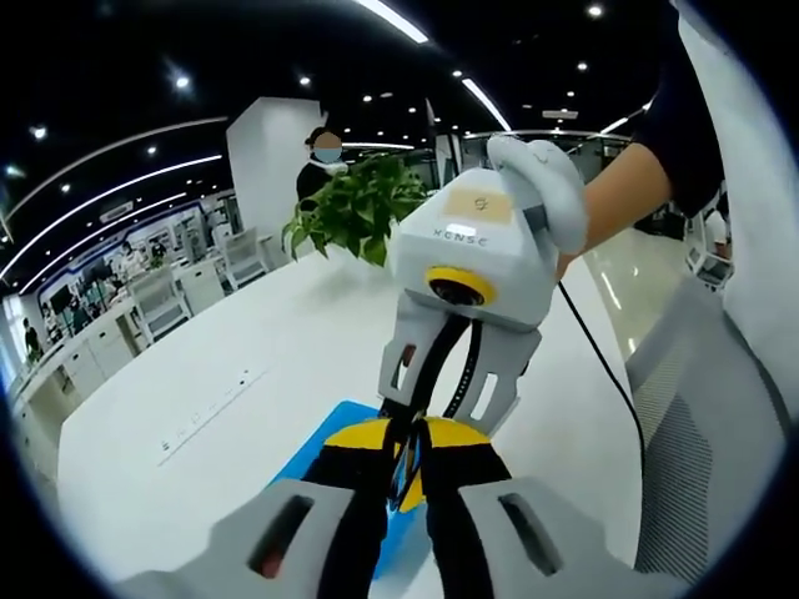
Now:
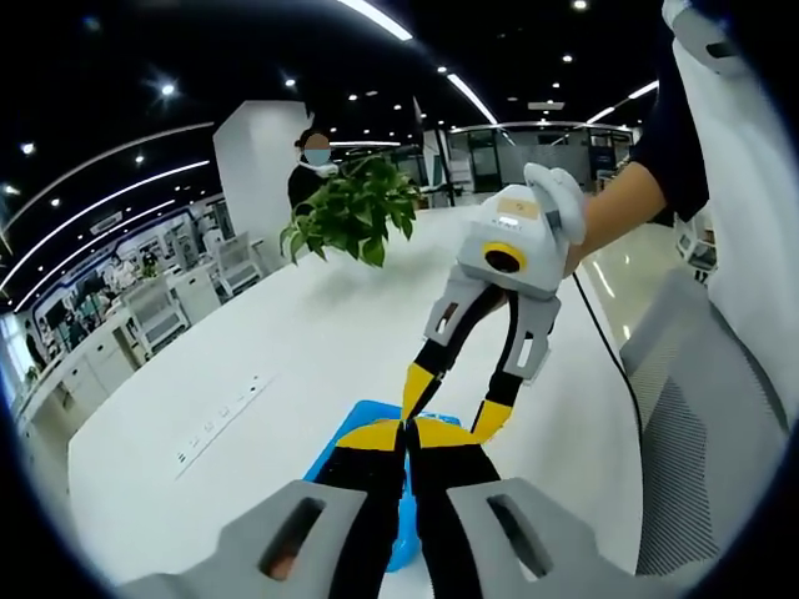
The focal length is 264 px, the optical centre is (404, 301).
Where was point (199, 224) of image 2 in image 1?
[209, 218]
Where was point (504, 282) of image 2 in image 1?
moved
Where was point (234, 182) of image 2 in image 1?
[245, 178]
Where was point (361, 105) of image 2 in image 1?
[375, 107]
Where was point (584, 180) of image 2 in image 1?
hidden
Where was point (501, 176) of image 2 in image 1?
hidden
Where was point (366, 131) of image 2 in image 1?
[380, 133]
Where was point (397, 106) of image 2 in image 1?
[412, 109]
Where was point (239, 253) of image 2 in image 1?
[246, 249]
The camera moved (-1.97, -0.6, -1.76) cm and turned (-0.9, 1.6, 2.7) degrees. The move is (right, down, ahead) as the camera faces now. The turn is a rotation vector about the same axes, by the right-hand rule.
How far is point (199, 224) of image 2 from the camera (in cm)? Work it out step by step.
In image 1: (209, 218)
Lens distortion: too large to triangulate
Depth ≈ 400.3 cm
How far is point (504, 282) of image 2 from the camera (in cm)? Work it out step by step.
In image 1: it moved, so can't triangulate
Depth ≈ 17.5 cm
